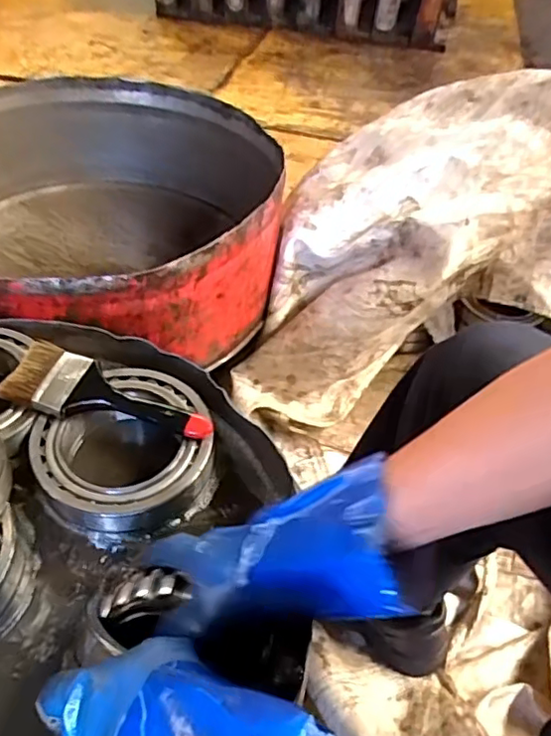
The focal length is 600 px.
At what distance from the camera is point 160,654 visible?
35.1 centimetres

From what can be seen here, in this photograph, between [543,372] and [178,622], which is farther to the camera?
[178,622]

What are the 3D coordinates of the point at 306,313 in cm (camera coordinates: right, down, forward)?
(4.2, -7.6, 89.3)

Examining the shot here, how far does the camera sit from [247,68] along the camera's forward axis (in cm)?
223.1

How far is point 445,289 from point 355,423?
26.9cm

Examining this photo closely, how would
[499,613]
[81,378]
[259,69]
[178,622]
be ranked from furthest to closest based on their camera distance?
[259,69]
[499,613]
[81,378]
[178,622]

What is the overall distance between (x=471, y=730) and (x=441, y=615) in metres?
0.13

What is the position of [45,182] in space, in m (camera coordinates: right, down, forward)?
(-0.422, -0.336, 1.116)

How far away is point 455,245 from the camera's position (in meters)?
0.83

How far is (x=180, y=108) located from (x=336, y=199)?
346 mm

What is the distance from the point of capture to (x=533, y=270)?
98.9 cm

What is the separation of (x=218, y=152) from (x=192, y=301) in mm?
438

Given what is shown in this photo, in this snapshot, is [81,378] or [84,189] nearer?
[81,378]

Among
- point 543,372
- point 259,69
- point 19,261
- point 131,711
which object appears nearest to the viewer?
point 131,711

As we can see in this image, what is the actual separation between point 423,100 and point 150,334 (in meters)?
0.60

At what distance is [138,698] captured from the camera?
324 mm

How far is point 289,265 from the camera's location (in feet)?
3.00

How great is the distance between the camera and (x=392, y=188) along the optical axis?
0.90 metres

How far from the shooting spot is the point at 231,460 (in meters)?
0.59

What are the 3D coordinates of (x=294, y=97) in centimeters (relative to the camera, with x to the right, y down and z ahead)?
(5.3, -85.4, 205.2)

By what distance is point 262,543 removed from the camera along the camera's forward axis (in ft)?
1.29

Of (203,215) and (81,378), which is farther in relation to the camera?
(203,215)

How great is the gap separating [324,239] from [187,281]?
256 millimetres
